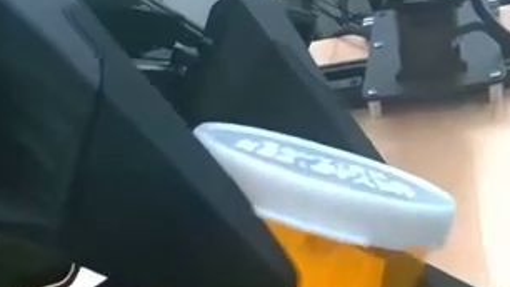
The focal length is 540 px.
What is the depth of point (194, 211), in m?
0.076
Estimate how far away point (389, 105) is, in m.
0.535
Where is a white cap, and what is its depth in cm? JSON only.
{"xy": [320, 189], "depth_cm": 7.6}
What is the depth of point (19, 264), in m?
0.157
